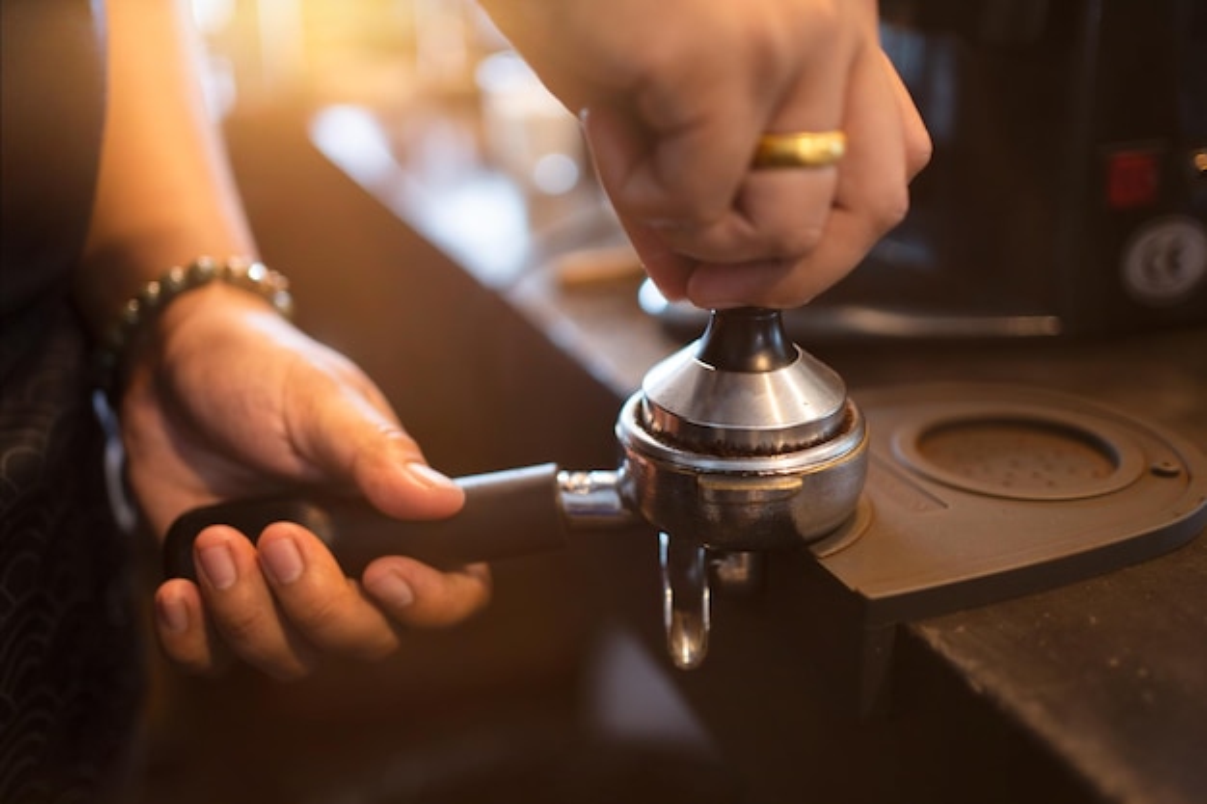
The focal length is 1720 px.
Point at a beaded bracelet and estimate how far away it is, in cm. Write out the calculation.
Location: (174, 290)
Edges: (97, 355), (267, 267)
Span in the image = √((267 - 97)² + (355 - 267)²) = 191 px
Physical span ≈ 7.0 cm
Distance from the camera = focal length · physical span / span in the image = 1720 · 7.0 / 191 = 63.0 cm
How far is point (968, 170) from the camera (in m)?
0.603
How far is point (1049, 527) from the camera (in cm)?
46.0
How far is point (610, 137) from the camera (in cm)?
39.4
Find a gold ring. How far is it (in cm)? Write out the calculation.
Location: (799, 149)
Edges: (754, 153), (845, 145)
Span in the image = √((845 - 754)² + (153 - 145)²) = 91 px
Physical span ≈ 2.0 cm
Distance from the camera = focal length · physical span / span in the image = 1720 · 2.0 / 91 = 37.8 cm
